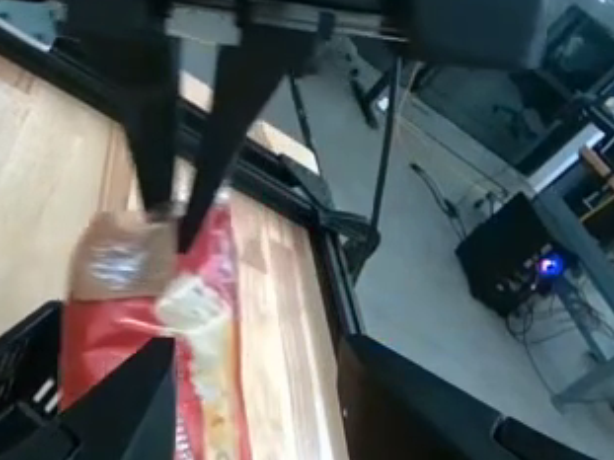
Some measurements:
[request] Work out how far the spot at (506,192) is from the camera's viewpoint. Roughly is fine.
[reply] 192 inches
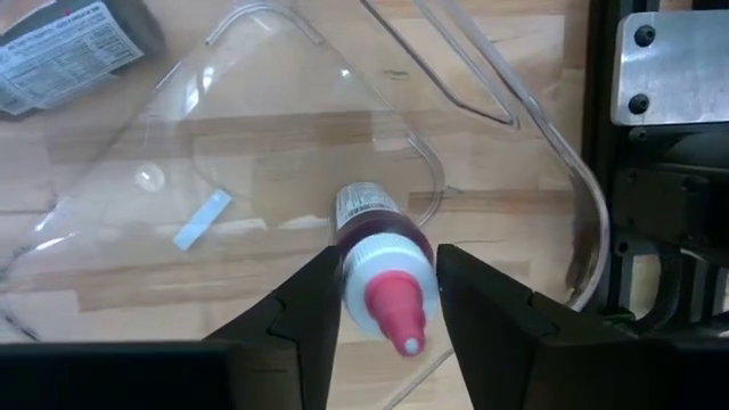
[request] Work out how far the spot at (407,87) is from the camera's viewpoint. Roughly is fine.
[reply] 8 inches
